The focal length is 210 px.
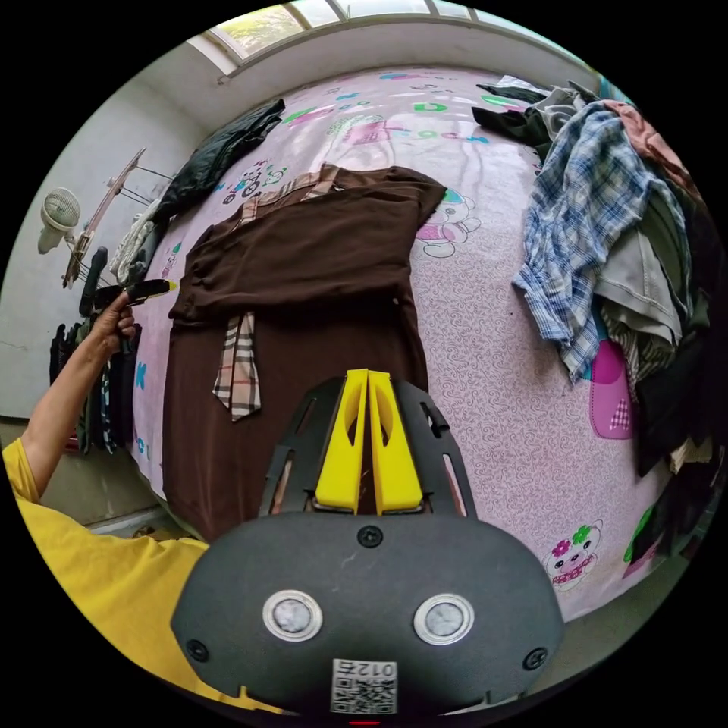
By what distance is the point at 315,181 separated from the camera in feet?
0.997

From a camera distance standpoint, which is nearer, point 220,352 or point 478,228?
point 478,228

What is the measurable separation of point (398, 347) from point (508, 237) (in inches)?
9.01

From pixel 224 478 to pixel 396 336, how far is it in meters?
0.350

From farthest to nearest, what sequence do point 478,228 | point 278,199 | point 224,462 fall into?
point 278,199
point 224,462
point 478,228

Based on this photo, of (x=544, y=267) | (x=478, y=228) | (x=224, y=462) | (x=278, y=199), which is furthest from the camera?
(x=278, y=199)

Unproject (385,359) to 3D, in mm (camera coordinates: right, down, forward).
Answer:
(23, -13, 240)

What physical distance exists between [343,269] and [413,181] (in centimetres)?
20.0

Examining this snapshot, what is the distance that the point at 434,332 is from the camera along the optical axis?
0.238 meters

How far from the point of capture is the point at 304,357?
268 millimetres

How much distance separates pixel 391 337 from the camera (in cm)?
24.1

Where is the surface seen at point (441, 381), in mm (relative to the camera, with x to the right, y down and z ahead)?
(86, 13, 231)

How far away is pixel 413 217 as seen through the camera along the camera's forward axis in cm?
23.5

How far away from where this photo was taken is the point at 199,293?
1.105 ft

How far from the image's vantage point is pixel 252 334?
0.284 meters

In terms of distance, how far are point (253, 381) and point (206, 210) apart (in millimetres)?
643

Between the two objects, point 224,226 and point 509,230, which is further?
point 224,226

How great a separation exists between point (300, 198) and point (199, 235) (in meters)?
0.380

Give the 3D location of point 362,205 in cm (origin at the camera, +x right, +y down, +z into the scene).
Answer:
(-0.5, -24.4, 26.1)

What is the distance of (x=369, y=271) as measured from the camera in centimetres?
23.4

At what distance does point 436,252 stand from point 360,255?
0.329 ft

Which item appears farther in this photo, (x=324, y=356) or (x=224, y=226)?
(x=224, y=226)

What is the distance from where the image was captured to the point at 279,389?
273mm
